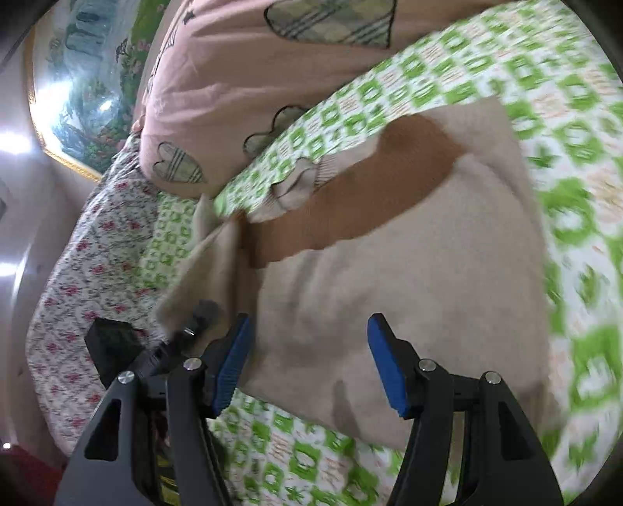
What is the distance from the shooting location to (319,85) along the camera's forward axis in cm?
34.7

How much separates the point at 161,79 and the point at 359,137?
0.482m

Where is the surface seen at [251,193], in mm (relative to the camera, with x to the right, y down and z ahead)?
(-128, -140, 509)

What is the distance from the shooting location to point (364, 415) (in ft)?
0.464

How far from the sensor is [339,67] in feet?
1.017

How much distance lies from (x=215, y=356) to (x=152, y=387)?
30mm

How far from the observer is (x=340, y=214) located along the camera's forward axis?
0.784 ft

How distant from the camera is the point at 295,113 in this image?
0.420m

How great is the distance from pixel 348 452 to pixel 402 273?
0.522 ft

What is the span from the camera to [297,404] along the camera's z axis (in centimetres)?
19.3

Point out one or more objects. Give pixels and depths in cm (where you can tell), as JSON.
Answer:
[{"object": "small beige fleece sweater", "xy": [409, 280], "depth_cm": 15.9}, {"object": "green pillow", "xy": [168, 238], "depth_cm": 70.5}, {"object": "green-and-white patterned bed sheet", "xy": [576, 117]}, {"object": "floral bedspread", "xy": [78, 273]}, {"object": "framed painting", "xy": [82, 78]}]

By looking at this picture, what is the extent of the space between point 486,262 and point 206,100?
20.71 inches

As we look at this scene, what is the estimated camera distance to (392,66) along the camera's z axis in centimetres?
26.0

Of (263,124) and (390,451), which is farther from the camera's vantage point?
(263,124)

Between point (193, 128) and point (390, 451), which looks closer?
point (390, 451)

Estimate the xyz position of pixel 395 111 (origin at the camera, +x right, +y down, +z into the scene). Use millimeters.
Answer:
(107, -181, 244)

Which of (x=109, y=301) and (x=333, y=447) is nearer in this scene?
(x=333, y=447)

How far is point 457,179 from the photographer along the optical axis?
0.477ft
